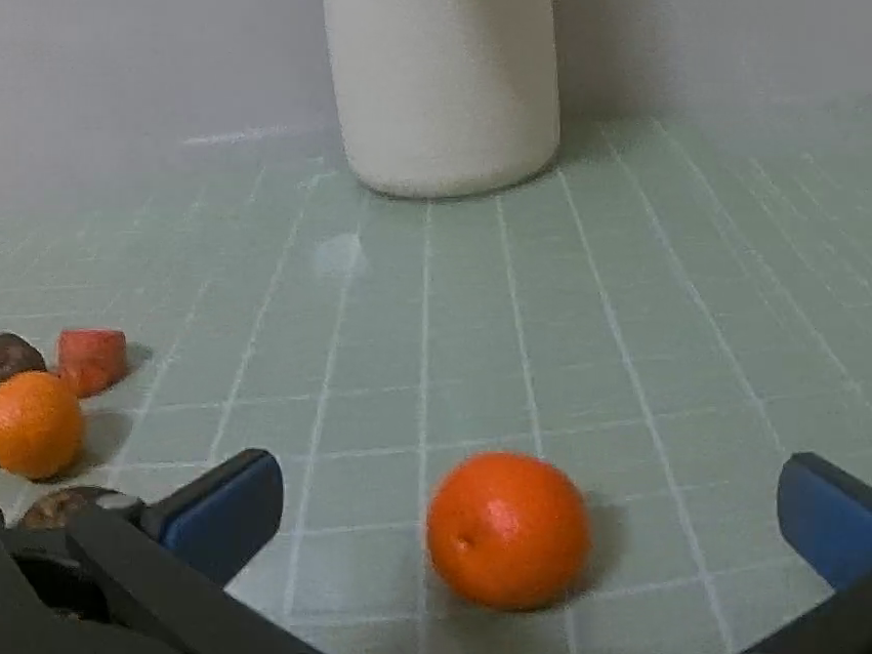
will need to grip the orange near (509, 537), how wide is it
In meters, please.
0.038
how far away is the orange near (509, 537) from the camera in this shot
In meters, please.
0.163
